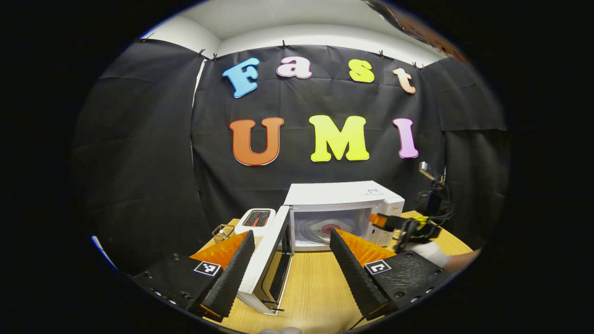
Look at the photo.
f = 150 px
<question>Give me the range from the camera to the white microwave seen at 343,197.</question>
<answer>0.444 m.</answer>
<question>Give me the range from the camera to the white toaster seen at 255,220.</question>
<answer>0.461 m.</answer>
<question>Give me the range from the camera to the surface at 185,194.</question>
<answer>0.640 m.</answer>
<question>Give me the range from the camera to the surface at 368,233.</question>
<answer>0.432 m.</answer>
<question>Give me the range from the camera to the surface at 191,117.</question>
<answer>0.672 m.</answer>
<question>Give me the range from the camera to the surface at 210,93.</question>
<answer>0.684 m.</answer>
